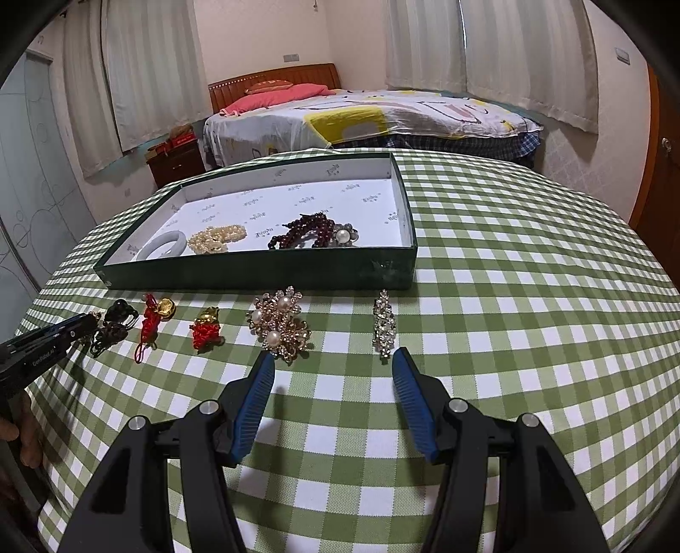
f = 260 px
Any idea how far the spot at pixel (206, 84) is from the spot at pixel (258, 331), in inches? ~101.0 in
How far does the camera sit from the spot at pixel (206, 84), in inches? ~61.3 in
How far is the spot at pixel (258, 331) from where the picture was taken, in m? ~0.159 m
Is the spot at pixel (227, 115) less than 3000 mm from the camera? Yes
